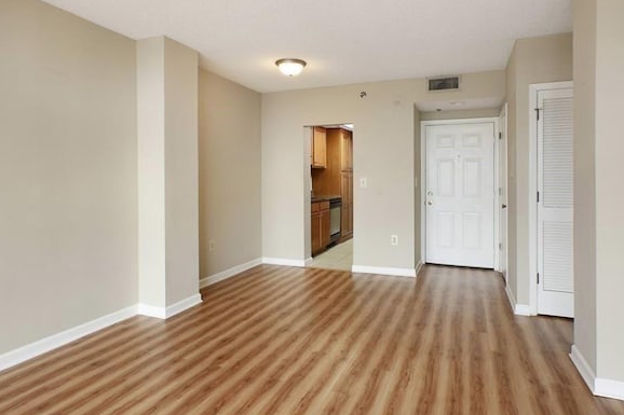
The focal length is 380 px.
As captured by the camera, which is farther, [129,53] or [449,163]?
[449,163]

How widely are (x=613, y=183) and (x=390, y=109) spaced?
3149 millimetres

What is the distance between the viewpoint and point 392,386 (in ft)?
7.52

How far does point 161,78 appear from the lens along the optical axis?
3447mm

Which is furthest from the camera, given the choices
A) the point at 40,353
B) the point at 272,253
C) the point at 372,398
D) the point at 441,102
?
the point at 272,253

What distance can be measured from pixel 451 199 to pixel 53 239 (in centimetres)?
471

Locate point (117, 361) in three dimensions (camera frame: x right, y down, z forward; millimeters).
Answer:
(-1344, 1067, 2681)

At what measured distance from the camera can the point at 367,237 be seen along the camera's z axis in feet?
16.8

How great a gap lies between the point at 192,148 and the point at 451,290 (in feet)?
10.5

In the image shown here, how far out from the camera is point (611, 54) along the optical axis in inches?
82.6

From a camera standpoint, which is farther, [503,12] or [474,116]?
[474,116]

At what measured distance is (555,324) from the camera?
3.21 metres

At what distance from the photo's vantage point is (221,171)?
4830mm

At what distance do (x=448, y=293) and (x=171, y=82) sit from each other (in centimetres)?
354

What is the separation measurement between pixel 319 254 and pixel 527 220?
3668 millimetres

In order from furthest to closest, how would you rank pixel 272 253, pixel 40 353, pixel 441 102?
pixel 272 253, pixel 441 102, pixel 40 353

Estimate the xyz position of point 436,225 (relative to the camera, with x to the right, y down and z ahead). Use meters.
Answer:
(1.83, 0.27, 5.59)

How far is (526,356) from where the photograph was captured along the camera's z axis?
8.76 ft

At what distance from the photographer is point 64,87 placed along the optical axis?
296cm

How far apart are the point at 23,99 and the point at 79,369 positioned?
6.12 ft

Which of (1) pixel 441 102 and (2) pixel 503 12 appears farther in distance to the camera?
(1) pixel 441 102

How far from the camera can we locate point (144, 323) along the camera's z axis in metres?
3.36

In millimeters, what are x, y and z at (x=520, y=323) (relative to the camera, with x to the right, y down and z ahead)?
(1799, 1004, 3264)
